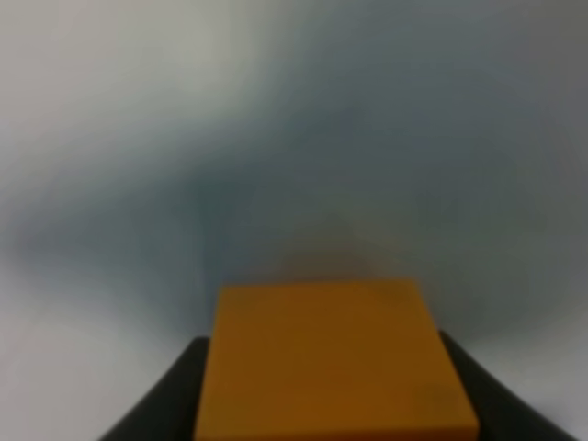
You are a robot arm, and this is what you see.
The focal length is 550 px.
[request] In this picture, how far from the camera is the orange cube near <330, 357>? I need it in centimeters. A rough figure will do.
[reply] 9
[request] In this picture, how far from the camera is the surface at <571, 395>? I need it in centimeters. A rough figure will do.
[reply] 13
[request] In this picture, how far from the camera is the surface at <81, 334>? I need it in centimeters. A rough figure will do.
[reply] 13
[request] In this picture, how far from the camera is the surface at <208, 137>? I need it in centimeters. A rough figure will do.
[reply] 11
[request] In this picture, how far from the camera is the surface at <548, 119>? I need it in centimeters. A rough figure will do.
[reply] 10
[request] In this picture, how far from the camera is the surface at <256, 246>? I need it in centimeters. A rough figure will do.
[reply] 12
